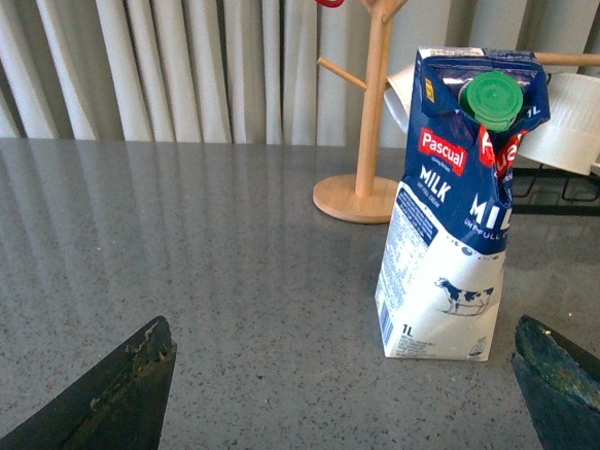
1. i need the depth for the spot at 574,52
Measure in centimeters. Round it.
About 64 cm
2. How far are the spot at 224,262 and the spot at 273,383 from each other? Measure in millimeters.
About 160 mm
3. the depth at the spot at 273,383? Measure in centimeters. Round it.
About 27 cm
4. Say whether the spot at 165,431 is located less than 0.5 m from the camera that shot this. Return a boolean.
True
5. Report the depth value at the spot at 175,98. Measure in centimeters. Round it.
About 69 cm
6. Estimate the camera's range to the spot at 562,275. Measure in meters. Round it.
About 0.40 m
